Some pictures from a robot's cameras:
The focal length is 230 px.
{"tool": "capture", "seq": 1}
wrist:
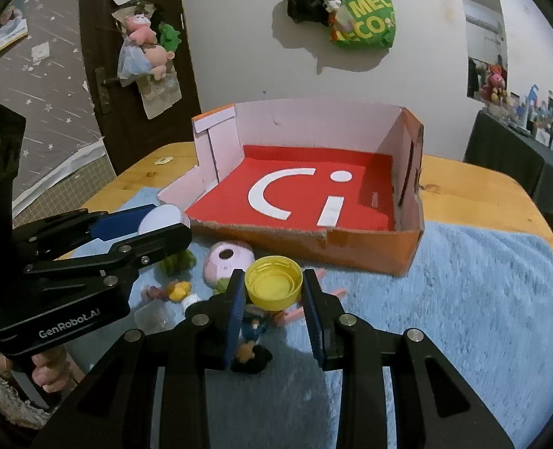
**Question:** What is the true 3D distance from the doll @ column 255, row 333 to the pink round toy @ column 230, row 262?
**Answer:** 0.068 m

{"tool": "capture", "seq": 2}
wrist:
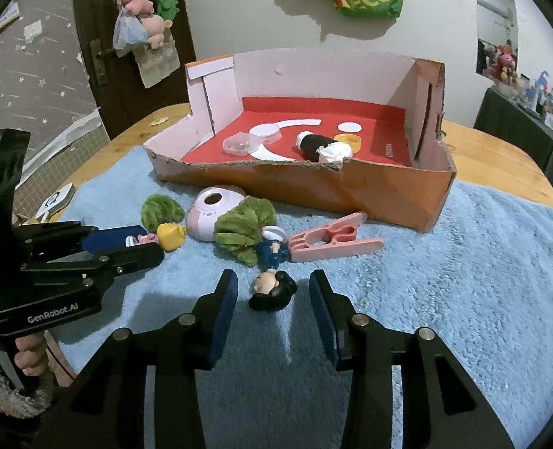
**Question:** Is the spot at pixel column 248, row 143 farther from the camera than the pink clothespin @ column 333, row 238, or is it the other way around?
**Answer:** the spot at pixel column 248, row 143

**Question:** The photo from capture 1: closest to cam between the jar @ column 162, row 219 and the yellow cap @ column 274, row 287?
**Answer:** the yellow cap

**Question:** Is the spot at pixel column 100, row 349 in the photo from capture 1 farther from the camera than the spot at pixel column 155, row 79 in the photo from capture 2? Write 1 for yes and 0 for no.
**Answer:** 0

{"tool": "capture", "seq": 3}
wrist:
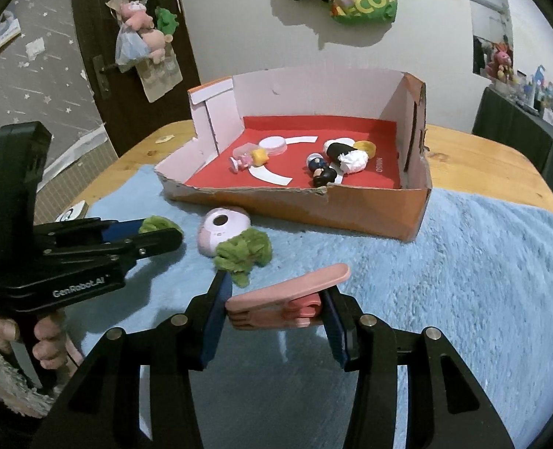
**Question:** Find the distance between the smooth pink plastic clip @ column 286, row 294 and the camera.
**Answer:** 0.098 m

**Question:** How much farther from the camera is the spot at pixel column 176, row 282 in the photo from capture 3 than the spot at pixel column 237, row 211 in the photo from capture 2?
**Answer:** 0.039 m

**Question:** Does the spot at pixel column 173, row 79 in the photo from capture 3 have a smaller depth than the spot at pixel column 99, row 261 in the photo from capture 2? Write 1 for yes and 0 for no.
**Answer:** 0

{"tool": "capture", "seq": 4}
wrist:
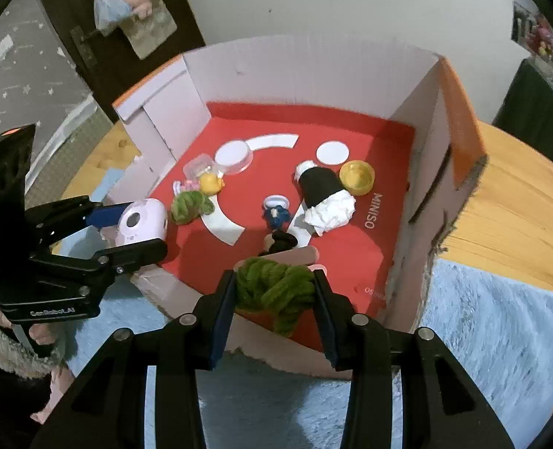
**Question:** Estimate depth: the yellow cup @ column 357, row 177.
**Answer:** 0.179 m

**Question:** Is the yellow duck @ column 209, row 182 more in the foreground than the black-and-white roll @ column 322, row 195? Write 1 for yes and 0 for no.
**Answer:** 0

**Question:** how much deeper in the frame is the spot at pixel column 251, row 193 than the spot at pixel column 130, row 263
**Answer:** 0.086 m

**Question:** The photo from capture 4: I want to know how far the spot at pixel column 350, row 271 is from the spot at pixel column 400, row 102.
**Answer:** 0.152 m

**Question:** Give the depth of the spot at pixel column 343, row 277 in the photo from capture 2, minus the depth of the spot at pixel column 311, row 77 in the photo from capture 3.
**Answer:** -0.150 m

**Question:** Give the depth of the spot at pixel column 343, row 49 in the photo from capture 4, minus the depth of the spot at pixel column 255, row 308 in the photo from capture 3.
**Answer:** 0.047 m

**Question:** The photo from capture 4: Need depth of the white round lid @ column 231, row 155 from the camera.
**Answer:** 0.222 m

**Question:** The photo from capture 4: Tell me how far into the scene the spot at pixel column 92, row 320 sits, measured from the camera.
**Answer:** 0.179 m

